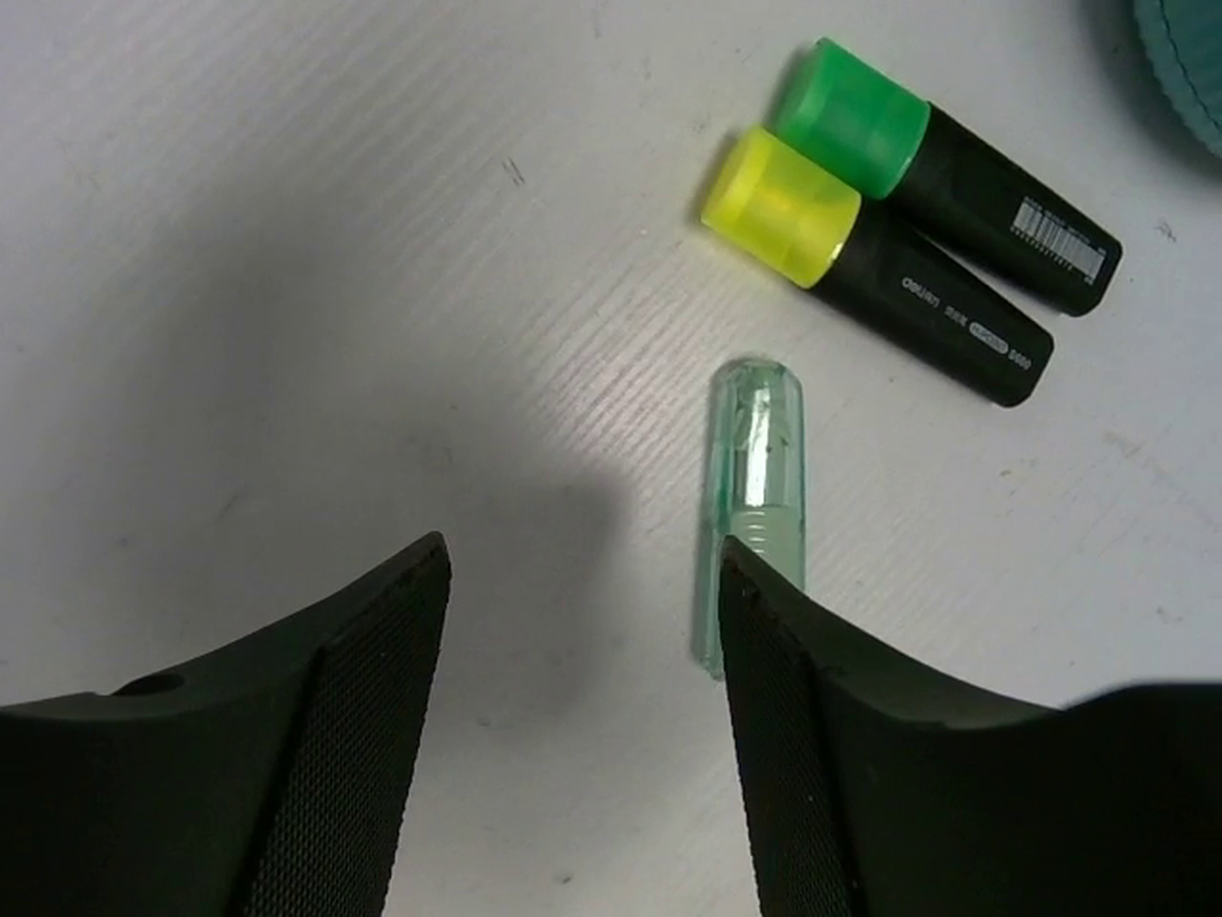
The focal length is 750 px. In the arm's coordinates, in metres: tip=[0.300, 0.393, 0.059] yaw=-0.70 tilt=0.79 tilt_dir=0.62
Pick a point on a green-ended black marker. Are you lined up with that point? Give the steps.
Green-ended black marker: at (881, 138)
Where the gripper would land if it went straight down: (545, 513)
Gap right in the picture ≈ 0.079 m
Gap up in the picture ≈ 0.093 m
Picture right, in the arm's axes = (cos(yaw), sin(yaw)) = (cos(-0.70), sin(-0.70)) = (0.765, -0.644)
Picture up, in the arm's axes = (-sin(yaw), cos(yaw)) = (0.644, 0.765)
Move = gap right × picture right + gap up × picture up = 0.079 × (0.765, -0.644) + 0.093 × (0.644, 0.765) = (0.120, 0.020) m
Goal = tip + move = (0.300, 0.393) + (0.120, 0.020) = (0.420, 0.413) m
Length of the move = √(0.120² + 0.020²) = 0.122 m
Lined up (within 0.02 m)? 0.122 ≥ 0.02, so no
